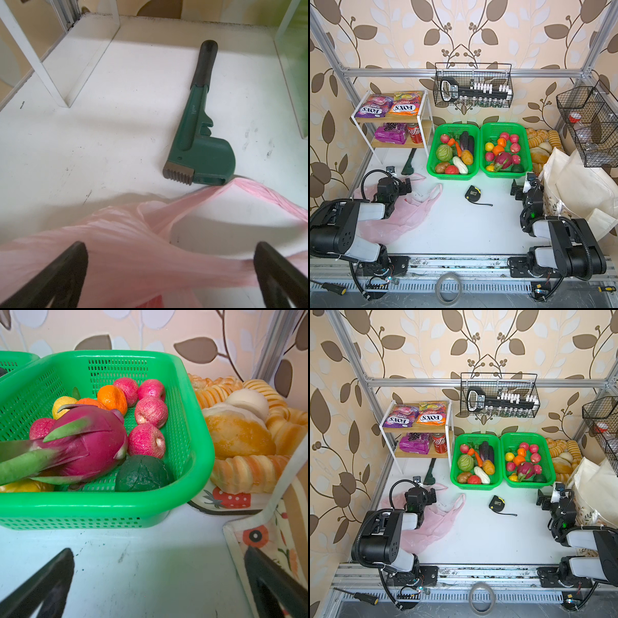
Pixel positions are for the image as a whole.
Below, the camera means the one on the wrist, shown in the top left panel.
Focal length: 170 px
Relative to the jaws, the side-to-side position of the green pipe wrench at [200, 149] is one inch to the right.
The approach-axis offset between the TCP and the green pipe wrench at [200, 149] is three inches.
